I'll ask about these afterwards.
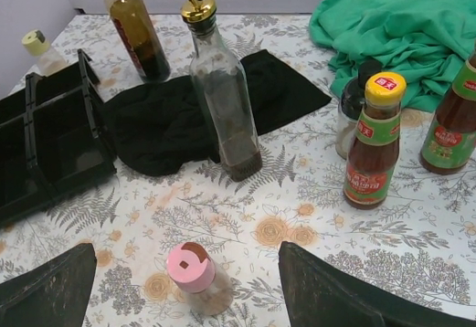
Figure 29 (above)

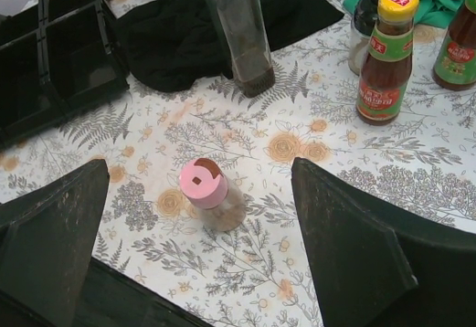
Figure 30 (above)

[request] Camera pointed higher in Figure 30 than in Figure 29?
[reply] No
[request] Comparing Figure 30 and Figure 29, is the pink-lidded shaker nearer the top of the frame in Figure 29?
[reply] No
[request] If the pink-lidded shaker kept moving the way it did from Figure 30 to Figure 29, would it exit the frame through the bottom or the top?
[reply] The bottom
